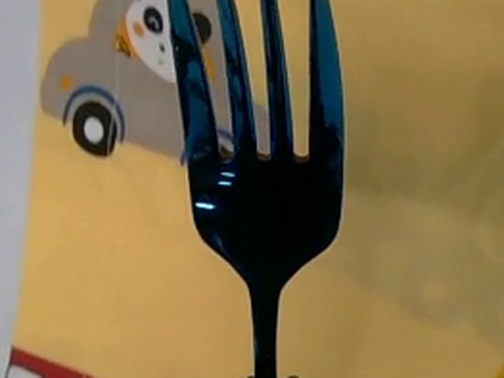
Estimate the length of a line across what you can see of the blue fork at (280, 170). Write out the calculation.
Physical size ≈ 2.6 cm
Opposite edges: (190, 181), (342, 163)
Apparent size = √((342 - 190)² + (181 - 163)²) = 153 px
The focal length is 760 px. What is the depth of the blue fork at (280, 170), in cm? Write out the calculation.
Depth = focal length × physical size / apparent size = 760 × 2.6 / 153 = 12.9 cm
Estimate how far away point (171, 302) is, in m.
0.245
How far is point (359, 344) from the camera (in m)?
0.213
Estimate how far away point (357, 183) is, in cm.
19.7
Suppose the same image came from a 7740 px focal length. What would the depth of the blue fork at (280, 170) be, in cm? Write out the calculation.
Depth = focal length × physical size / apparent size = 7740 × 2.6 / 153 = 131.5 cm
